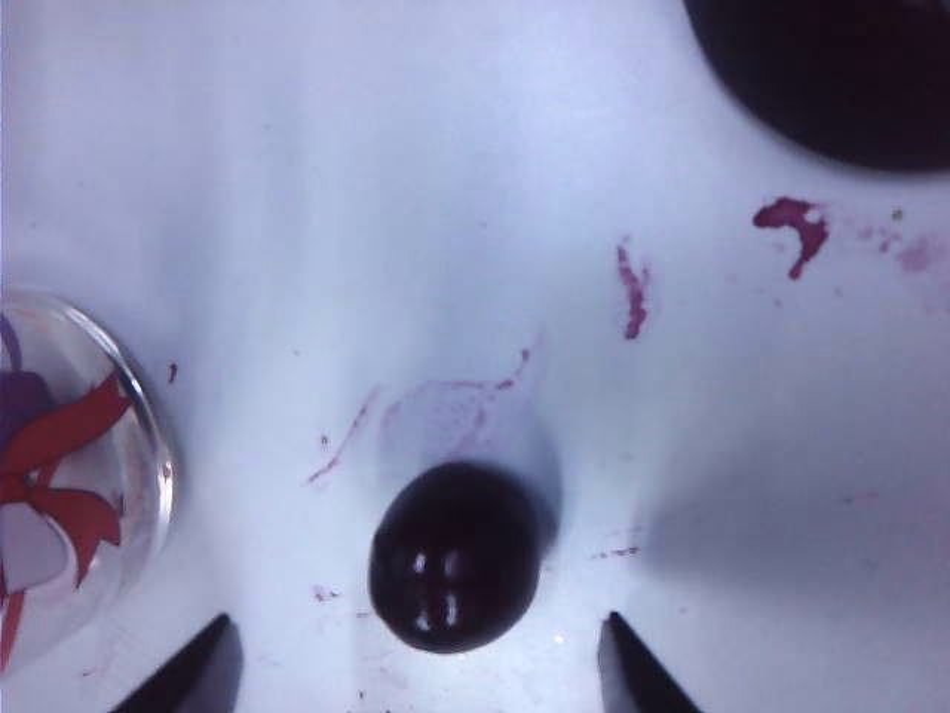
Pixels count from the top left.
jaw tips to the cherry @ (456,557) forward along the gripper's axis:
0.010 m.
